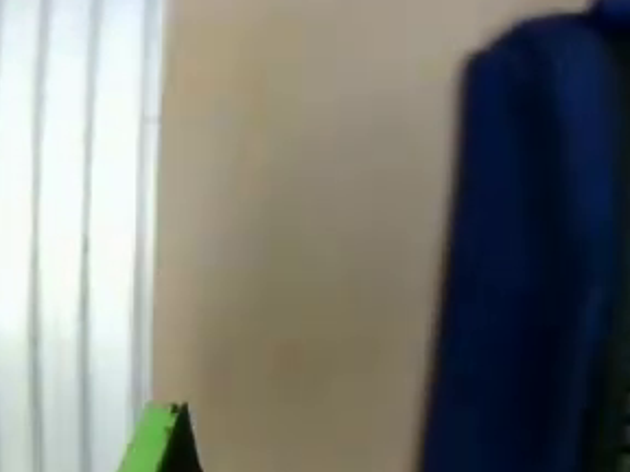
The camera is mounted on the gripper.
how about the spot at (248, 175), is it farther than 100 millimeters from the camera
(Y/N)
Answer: Y
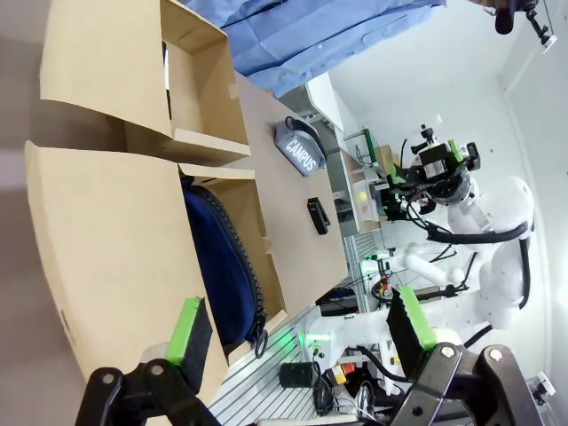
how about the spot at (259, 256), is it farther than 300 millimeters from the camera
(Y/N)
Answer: Y
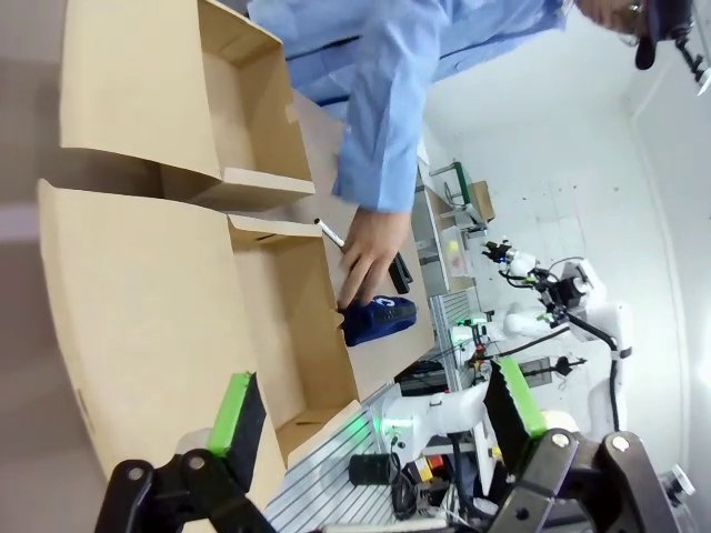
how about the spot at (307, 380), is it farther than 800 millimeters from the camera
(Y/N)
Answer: N
